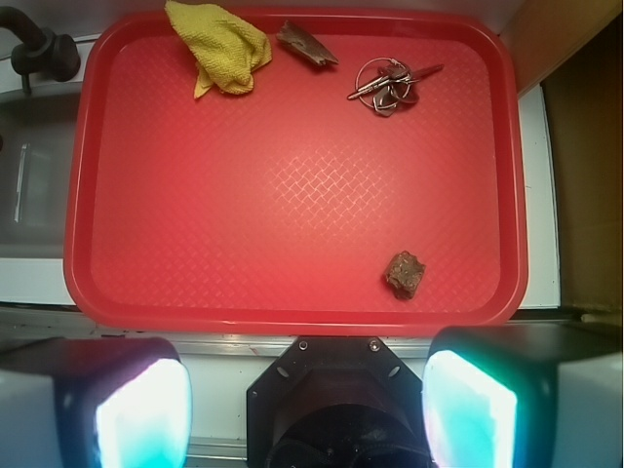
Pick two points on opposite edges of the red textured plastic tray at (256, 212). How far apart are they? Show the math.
Physical span ≈ 41.1 cm
Edge pixels: (72, 169), (521, 174)
Apparent span = √((521 − 72)² + (174 − 169)²) = 449 px
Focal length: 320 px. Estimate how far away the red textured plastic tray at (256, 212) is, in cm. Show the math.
Depth = focal length × physical span / apparent span = 320 × 41.1 / 449 = 29.3 cm
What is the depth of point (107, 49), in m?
0.301
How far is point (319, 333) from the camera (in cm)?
27.0
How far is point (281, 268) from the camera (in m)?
0.291
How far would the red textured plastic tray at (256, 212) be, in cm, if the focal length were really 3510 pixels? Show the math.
Depth = focal length × physical span / apparent span = 3510 × 41.1 / 449 = 321.3 cm
